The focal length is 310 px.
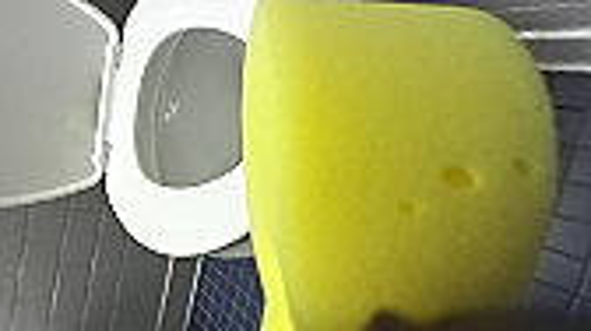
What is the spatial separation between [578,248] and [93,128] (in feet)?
2.557

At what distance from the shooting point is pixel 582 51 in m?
0.444

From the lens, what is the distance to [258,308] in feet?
2.934

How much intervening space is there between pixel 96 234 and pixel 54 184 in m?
0.391

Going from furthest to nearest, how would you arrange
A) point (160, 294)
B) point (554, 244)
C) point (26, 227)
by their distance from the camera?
point (160, 294), point (26, 227), point (554, 244)

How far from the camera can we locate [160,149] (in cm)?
50.1

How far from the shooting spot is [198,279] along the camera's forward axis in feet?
3.590

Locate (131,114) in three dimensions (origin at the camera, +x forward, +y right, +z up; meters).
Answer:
(0.477, -0.241, 0.084)

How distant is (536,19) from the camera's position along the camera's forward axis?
0.440m

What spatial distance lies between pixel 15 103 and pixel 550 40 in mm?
828

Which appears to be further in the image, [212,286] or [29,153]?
[212,286]

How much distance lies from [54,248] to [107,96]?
50.2 cm

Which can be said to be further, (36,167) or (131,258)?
(131,258)

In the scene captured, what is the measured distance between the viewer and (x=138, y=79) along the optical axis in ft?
1.550

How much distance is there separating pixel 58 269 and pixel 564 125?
110.9cm

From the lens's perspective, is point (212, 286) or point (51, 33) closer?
point (51, 33)

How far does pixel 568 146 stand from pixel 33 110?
828 millimetres

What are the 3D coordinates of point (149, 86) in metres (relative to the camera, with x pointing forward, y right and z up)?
(0.483, -0.217, 0.129)

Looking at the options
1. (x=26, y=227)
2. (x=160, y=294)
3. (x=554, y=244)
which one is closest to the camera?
(x=554, y=244)

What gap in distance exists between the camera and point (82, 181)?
51.4 centimetres

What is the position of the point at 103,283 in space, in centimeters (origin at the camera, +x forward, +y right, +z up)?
(87.2, -52.3, -32.8)

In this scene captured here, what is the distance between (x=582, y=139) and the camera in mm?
443

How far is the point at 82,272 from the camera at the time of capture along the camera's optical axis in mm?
828
